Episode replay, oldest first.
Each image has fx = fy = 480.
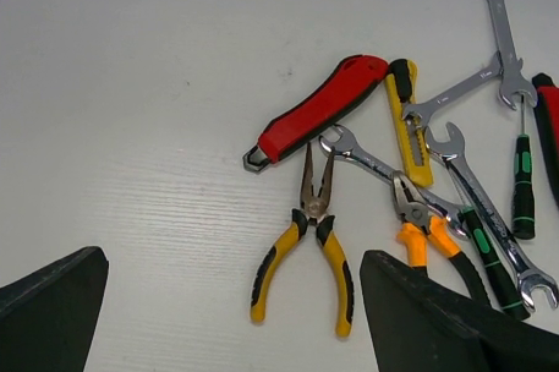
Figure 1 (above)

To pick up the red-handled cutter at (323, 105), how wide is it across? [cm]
The red-handled cutter at (323, 105): about 3.2cm.
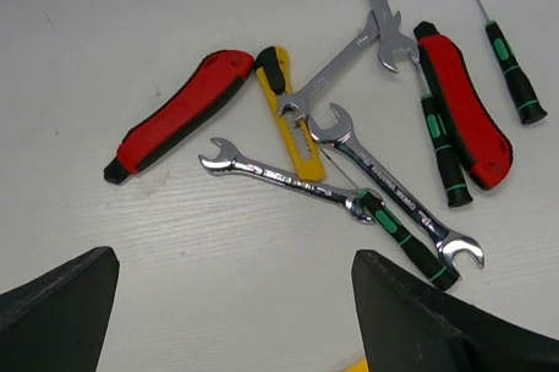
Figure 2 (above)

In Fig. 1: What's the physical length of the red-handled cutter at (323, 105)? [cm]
14.3cm end to end.
